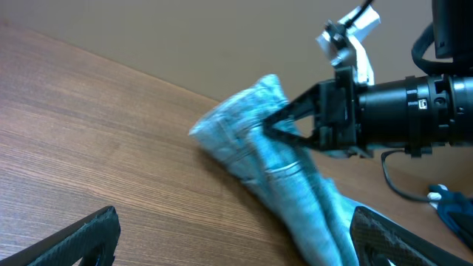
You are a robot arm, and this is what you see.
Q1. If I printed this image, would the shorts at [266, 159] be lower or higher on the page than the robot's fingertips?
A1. higher

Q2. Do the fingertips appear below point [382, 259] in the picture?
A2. no

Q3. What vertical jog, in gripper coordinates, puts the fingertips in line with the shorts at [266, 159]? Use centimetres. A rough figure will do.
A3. 7 down

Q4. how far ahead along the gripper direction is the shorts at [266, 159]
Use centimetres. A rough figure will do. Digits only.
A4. 16

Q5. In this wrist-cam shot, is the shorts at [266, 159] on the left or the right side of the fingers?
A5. right

